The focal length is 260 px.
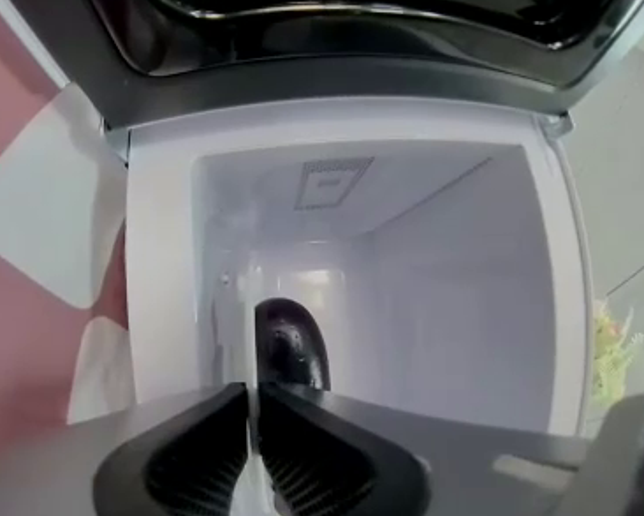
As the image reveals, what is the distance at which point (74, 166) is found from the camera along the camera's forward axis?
2.92 inches

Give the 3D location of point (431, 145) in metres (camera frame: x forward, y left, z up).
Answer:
(0.125, -0.055, 0.054)

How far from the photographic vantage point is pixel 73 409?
0.062 meters

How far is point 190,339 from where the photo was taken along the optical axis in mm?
93

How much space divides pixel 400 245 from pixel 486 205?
0.137m

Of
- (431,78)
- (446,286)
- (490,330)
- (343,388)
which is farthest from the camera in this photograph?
(343,388)

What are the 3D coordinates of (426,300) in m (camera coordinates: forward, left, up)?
(0.258, -0.102, -0.040)

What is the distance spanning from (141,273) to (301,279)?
290mm

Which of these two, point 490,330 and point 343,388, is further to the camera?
point 343,388

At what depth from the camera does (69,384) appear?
0.063 m

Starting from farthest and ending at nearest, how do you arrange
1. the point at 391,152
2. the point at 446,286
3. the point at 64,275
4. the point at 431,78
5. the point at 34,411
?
the point at 446,286, the point at 391,152, the point at 431,78, the point at 64,275, the point at 34,411

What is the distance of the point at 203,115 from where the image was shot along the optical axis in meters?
0.097

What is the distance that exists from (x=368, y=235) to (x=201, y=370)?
0.988ft

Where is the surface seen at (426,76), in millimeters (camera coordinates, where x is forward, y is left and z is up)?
(96, -46, 72)

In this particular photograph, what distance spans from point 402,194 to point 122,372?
24.0 cm

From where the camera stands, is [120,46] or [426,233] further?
[426,233]

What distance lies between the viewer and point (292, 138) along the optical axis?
0.352 ft

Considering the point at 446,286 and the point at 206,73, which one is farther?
the point at 446,286

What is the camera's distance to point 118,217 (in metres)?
0.107

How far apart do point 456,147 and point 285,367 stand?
0.140 m

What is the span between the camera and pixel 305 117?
0.105 metres

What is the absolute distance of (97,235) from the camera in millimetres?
90

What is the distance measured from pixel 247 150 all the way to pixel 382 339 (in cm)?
32.5
